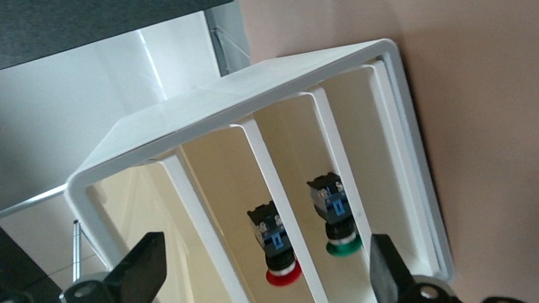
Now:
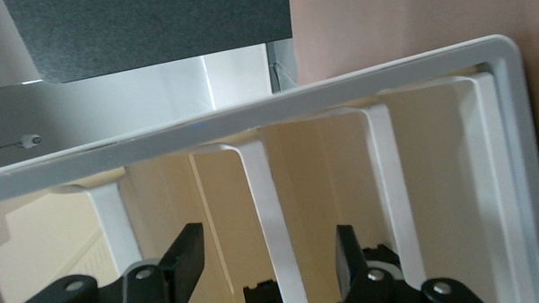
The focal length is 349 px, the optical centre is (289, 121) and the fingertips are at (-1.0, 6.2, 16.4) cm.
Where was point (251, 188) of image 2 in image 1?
[252, 148]
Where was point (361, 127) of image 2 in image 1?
[310, 103]
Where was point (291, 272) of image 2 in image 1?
[281, 196]
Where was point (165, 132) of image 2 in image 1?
[202, 121]
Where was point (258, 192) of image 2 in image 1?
[256, 149]
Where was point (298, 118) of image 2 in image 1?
[273, 102]
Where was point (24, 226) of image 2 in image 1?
[109, 191]
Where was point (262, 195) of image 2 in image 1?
[259, 151]
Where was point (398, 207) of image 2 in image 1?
[337, 148]
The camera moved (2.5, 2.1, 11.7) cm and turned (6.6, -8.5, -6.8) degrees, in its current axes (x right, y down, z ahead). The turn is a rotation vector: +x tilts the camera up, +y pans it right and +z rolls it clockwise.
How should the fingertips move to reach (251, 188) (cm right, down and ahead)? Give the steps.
Same point in image 1: (252, 148)
Lens distortion: small
Corrected for the turn = (252, 148) rotated by (-6.6, 8.5, 6.8) degrees = (298, 187)
Disparity in x = 298 - 251 = 47 px
Pixels from centre = 298 - 289 = 9 px
Depth = (focal length × move right - pixels from centre × move ahead) / disparity = (349 × 2.5 - 9 × 11.7) / 47 = (872.5 - 105.3) / 47 = 767.2 / 47 = 16.3 cm
Right of the camera = (x - centre x) × depth / focal length = (251 - 289) × 16.3 / 349 = -1.8 cm
Down from the camera = (y - centre y) × depth / focal length = (188 - 121) × 16.3 / 349 = 3.1 cm
Offset = (right, down, depth) - fingertips = (-1.8, 3.1, 16.3) - (-1.0, 6.2, 16.4) = (-0.8, -3.1, -0.1) cm
Would closing now pinch that exact spot? no
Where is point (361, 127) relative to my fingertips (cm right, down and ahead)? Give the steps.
Same point in image 1: (310, 103)
Lens distortion: small
Corrected for the turn = (310, 103) rotated by (-6.6, 8.5, 6.8) degrees = (362, 149)
Disparity in y = 149 - 127 = 22 px
Pixels from centre = 149 - 121 = 28 px
Depth = (focal length × move down - pixels from centre × move ahead) / disparity = (349 × 2.1 - 28 × 11.7) / 22 = (732.9 - 327.6) / 22 = 405.3 / 22 = 18.4 cm
Right of the camera = (x - centre x) × depth / focal length = (361 - 289) × 18.4 / 349 = 3.8 cm
Down from the camera = (y - centre y) × depth / focal length = (127 - 121) × 18.4 / 349 = 0.3 cm
Offset = (right, down, depth) - fingertips = (3.8, 0.3, 18.4) - (-1.0, 6.2, 16.4) = (4.8, -5.9, 2.0) cm
Would closing now pinch that exact spot? no
